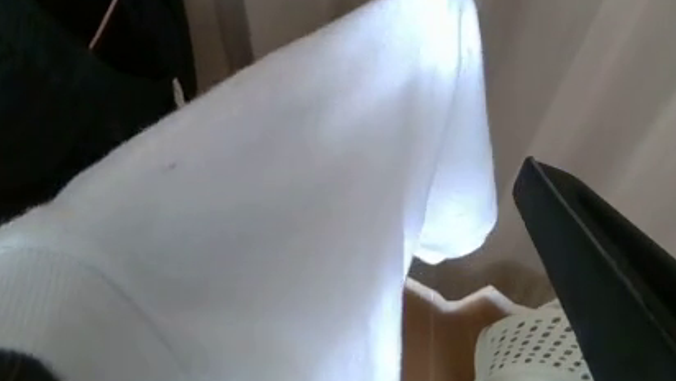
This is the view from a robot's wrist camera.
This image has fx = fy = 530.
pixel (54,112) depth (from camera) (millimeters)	426
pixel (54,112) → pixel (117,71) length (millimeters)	66
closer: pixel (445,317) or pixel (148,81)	pixel (148,81)
